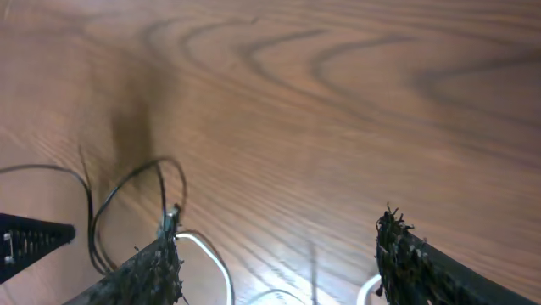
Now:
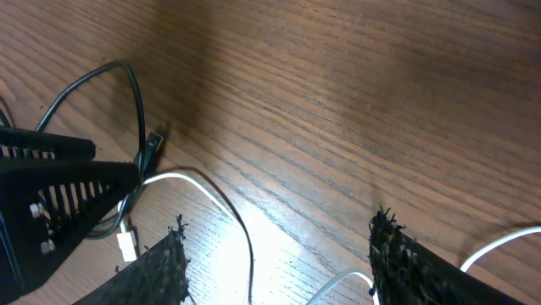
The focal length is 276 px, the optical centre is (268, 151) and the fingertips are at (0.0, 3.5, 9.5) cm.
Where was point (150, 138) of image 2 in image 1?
[169, 211]
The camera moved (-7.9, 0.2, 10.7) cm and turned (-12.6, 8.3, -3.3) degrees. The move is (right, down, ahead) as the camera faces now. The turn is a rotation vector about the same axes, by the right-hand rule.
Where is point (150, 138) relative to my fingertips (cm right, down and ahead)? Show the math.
Match in image 1: (169, 211)
Lens distortion: small
With the camera's turn undone = (169, 211) rotated by (12.6, -8.3, 3.3) degrees = (122, 144)
Shift in x = 122 - 150 = -28 px
Pixels from centre = 122 - 268 = -146 px
Depth = (focal length * move right - pixels from centre * move ahead) / shift = (276 * (-7.9) - (-146) * 10.7) / (-28) = (-2180.4 - (-1562.2)) / (-28) = -618.2 / (-28) = 22.1 cm
Right of the camera = (x - centre x) * depth / focal length = (150 - 268) * 22.1 / 276 = -9.4 cm
Down from the camera = (y - centre y) * depth / focal length = (138 - 151) * 22.1 / 276 = -1.0 cm
Offset = (right, down, depth) - fingertips = (-9.4, -1.0, 22.1) - (0.0, 3.5, 9.5) = (-9.4, -4.5, 12.6) cm
Would the fingertips close on that exact spot? no
